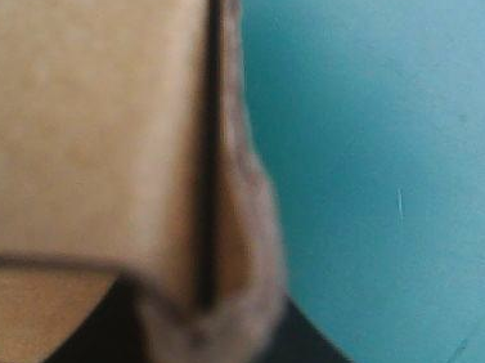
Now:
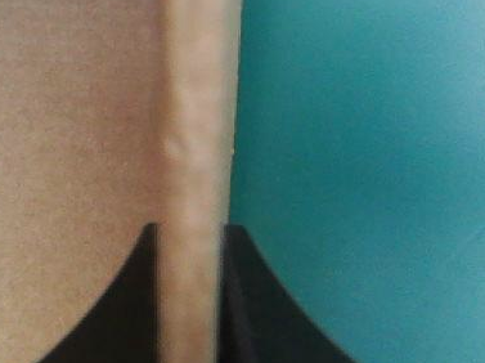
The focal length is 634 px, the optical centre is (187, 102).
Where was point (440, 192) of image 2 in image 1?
[328, 116]
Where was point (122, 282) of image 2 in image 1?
on the gripper
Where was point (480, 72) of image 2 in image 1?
[345, 36]
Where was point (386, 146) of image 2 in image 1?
[292, 89]
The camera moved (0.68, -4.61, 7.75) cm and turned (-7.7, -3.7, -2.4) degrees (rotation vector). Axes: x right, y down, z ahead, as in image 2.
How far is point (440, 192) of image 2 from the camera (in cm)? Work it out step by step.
Same point in image 1: (328, 116)
Lens distortion: small
Without the rotation = (328, 116) rotated by (7.7, 3.7, 2.4) degrees = (374, 37)
Shift in y = 37 - 192 = -155 px
Pixels from centre = 37 - 102 = -65 px
Depth = (focal length · move down - pixels from centre · move ahead) / shift = (634 · (-4.61) - (-65) · 7.75) / (-155) = (-2922.74 - (-503.75)) / (-155) = -2418.99 / (-155) = 15.6 cm
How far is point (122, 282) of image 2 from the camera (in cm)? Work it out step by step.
Same point in image 1: it moves with the camera, so can't triangulate
Depth ≈ 9.4 cm
